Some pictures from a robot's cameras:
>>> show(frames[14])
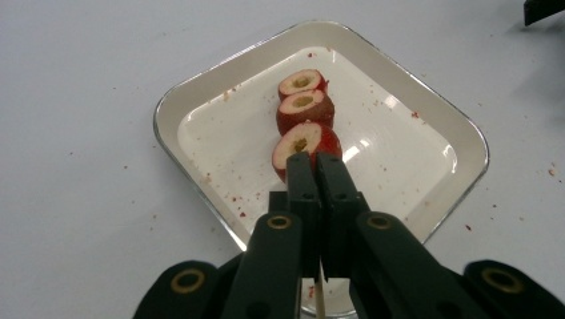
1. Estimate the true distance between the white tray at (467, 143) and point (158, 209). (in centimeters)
18.2
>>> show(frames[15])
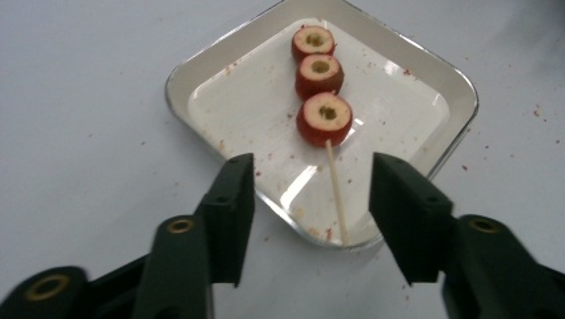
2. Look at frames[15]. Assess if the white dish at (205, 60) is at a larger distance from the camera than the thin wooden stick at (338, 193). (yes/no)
Yes.
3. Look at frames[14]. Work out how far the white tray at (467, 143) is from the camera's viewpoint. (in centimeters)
17.5
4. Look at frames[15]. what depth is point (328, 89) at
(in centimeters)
17.5
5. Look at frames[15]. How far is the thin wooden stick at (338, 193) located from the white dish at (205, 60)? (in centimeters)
11.7
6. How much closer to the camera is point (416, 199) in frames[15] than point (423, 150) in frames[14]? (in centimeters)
10.5
